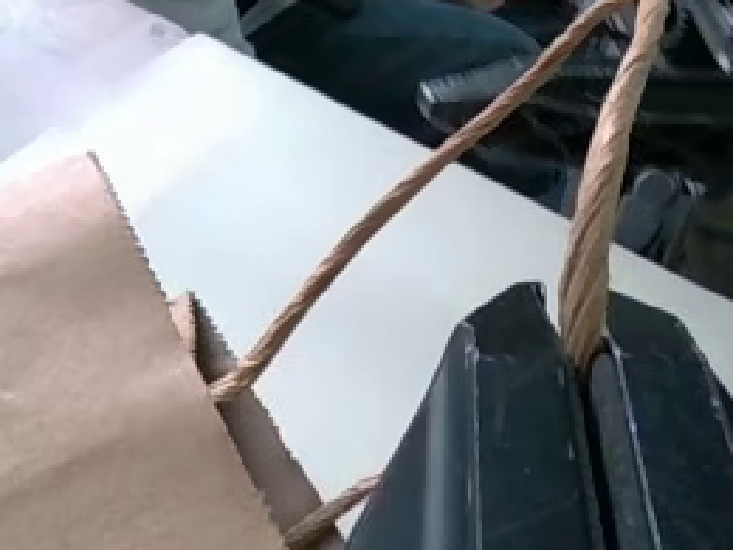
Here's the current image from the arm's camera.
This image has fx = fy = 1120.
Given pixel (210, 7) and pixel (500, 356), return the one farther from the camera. Pixel (210, 7)
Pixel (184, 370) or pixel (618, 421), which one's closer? Pixel (618, 421)
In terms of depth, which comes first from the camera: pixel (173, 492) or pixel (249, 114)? Pixel (173, 492)
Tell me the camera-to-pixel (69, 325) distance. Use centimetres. 15.8cm
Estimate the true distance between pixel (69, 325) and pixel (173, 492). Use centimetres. 3.1cm
